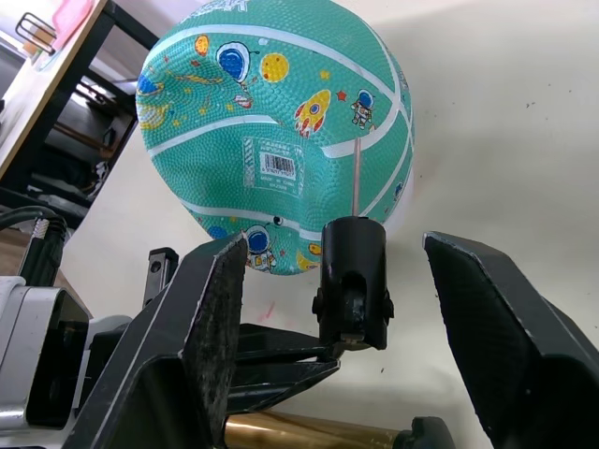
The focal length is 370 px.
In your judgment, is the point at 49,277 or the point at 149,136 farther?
the point at 149,136

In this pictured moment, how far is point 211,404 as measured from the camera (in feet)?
0.220

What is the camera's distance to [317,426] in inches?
7.68

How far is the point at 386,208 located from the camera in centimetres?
20.7

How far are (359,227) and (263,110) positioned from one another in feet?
0.345

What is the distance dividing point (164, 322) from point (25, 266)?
0.344ft

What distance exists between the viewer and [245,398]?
0.449 feet

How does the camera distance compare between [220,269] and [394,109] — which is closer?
[220,269]

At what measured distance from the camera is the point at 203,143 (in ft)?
0.708

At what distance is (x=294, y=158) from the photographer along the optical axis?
200 millimetres

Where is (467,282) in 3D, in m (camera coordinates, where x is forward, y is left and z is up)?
(0.077, -0.036, -0.013)

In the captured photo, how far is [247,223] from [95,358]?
0.112 meters

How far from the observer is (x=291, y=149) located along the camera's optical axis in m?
0.198

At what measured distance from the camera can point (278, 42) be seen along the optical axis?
0.170 metres

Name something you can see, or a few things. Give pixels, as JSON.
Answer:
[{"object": "thin metal needle", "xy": [357, 183]}, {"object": "black needle holder", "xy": [353, 280]}]

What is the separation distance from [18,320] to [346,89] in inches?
6.25

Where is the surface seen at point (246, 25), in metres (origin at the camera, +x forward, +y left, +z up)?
(0.174, 0.024, 0.094)

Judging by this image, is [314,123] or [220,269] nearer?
[220,269]
